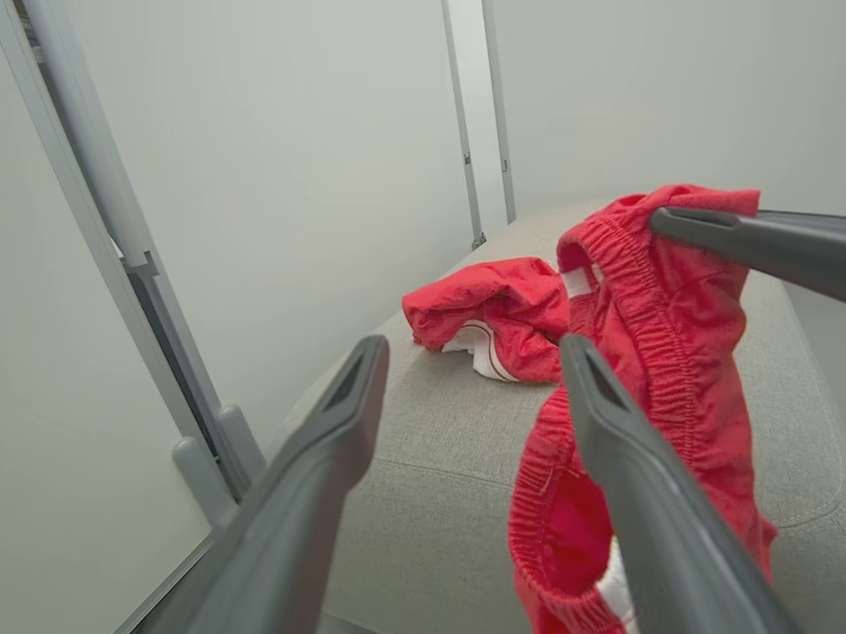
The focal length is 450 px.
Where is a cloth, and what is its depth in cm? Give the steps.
Location: (489, 313)
Opposite edges: (485, 263), (485, 375)
Apparent size = 375 − 263 = 112 px
True size ≈ 10.9 cm
Distance from the camera = focal length × true size / apparent size = 450 × 10.9 / 112 = 43.8 cm
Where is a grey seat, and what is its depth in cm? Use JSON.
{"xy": [419, 583], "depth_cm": 39.9}
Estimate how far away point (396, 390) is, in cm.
46.2
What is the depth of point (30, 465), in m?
0.474
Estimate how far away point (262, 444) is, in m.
0.778
